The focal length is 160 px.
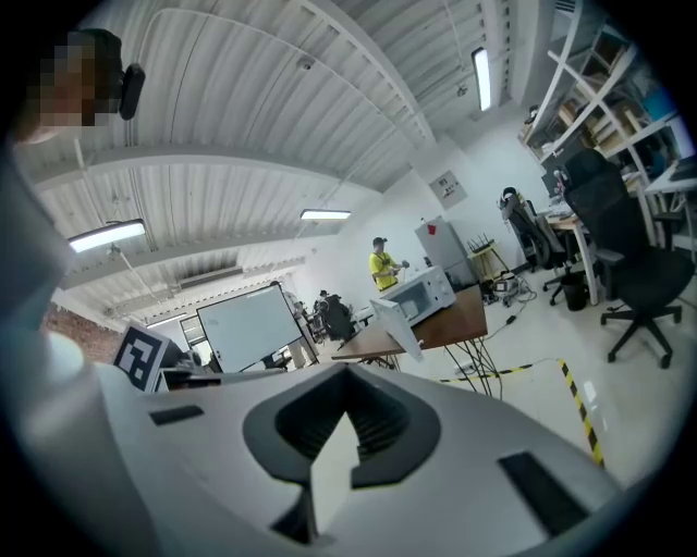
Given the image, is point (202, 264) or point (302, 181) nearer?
point (302, 181)

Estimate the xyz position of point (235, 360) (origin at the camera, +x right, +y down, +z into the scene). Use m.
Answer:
(-1.403, 1.065, 1.694)

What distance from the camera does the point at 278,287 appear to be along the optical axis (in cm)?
239.3

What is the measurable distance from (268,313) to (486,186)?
401.1cm

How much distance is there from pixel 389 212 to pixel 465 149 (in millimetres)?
1998

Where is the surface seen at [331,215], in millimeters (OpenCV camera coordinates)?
(-292, -1089, 2867)

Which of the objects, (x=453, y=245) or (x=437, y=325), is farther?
(x=453, y=245)

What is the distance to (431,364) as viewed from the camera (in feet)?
4.95

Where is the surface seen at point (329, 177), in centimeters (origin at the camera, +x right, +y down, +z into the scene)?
(-27.0, -145.0, 220.8)

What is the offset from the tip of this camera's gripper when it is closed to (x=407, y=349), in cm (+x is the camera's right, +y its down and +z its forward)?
(26.1, 26.0, 53.2)

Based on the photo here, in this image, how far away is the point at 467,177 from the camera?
2214mm

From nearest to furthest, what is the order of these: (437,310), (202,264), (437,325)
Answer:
(437,325) → (437,310) → (202,264)

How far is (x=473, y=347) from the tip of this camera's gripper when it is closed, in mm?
1923

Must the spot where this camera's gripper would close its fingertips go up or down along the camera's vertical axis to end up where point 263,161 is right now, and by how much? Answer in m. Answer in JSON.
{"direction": "up", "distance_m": 1.270}

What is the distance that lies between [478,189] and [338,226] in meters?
3.35

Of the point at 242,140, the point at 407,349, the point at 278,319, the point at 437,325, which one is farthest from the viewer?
the point at 278,319

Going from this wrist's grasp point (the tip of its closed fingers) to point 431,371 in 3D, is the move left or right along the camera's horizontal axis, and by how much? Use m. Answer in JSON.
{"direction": "right", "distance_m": 0.850}

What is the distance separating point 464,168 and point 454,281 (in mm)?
1992

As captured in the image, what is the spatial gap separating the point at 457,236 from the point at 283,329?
3.29m

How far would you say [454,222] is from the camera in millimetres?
2563

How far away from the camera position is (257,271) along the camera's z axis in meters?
4.32

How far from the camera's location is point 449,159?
2301mm

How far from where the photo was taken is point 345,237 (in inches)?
171.43

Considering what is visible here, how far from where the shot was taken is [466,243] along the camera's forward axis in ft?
8.27

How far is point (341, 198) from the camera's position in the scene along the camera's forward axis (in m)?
3.20

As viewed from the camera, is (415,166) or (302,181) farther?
(415,166)

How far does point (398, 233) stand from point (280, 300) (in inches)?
107.12
